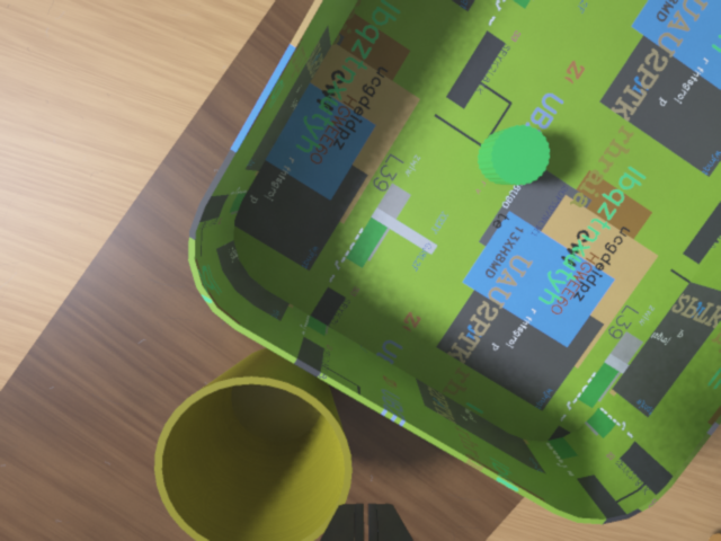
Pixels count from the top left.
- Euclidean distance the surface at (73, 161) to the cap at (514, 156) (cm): 22
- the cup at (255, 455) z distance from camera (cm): 28
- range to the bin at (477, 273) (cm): 28
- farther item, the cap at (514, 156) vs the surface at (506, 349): surface at (506, 349)
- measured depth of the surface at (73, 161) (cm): 27
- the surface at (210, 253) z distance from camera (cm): 23
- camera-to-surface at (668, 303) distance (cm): 28
